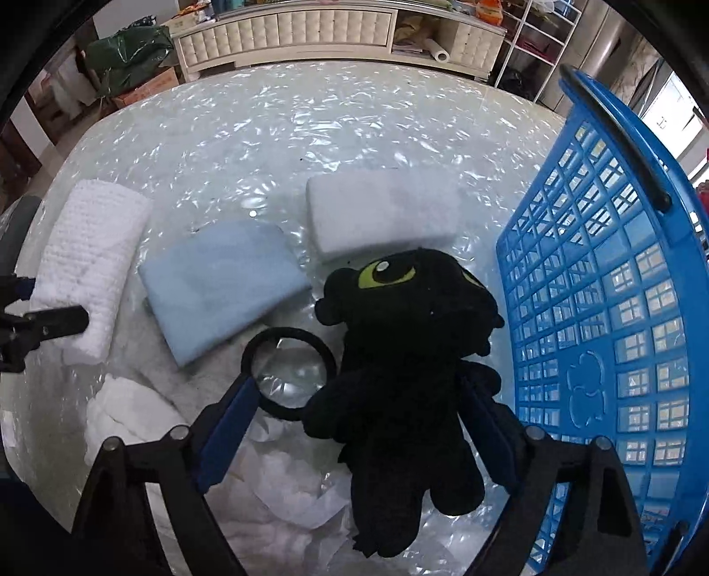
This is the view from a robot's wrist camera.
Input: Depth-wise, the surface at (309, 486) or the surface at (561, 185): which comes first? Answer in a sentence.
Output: In the depth comparison of the surface at (309, 486) and the surface at (561, 185), the closer one is the surface at (561, 185).
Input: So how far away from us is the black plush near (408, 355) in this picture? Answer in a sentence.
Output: Along the camera's viewing axis, the black plush near (408, 355) is 97 mm out.
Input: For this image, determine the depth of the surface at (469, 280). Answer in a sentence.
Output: Relative to the camera, the surface at (469, 280) sits at a depth of 96 mm.
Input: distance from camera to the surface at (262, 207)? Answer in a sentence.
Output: Along the camera's viewing axis, the surface at (262, 207) is 162 mm out.
